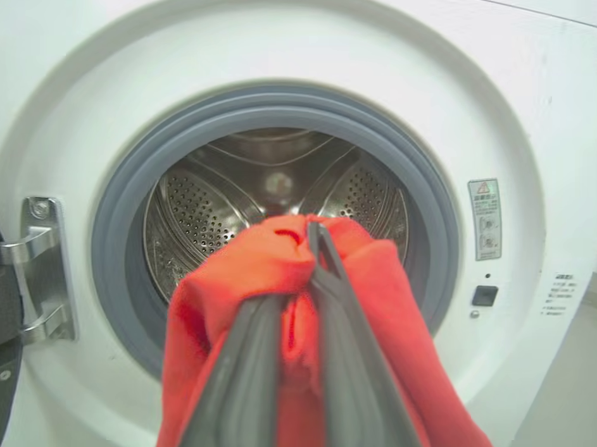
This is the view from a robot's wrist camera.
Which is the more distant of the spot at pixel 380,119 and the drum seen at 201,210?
the drum seen at 201,210
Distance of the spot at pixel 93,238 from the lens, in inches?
approx. 10.8 inches
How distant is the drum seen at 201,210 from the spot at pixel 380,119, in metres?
approx. 0.515 metres
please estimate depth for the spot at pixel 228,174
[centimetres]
approx. 63.7 centimetres
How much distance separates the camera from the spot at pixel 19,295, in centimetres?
approx. 25.4 centimetres
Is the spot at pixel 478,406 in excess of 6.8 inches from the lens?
yes
